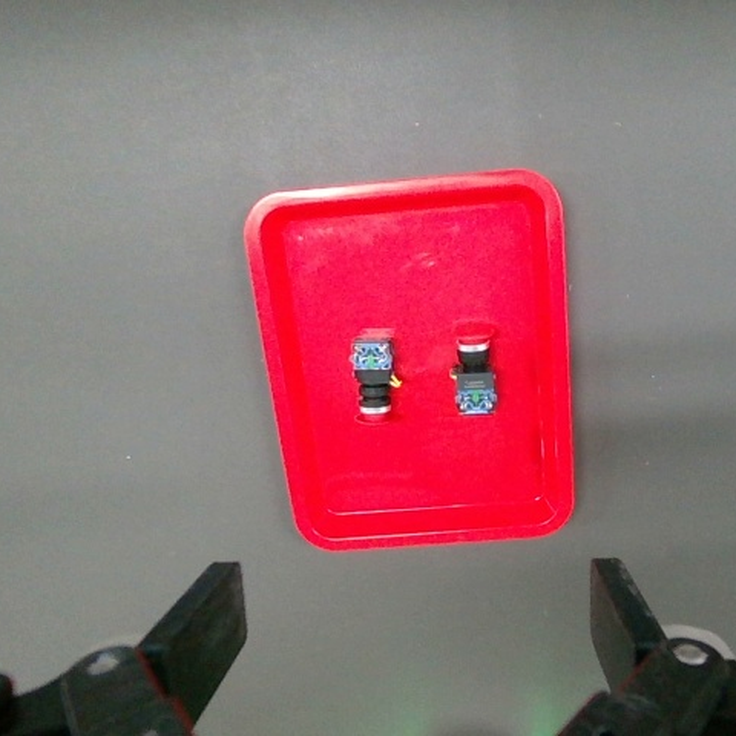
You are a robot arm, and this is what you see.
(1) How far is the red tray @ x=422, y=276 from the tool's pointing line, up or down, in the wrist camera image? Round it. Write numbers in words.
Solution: up by twelve centimetres
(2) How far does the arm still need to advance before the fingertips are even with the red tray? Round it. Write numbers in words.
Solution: thirty-eight centimetres
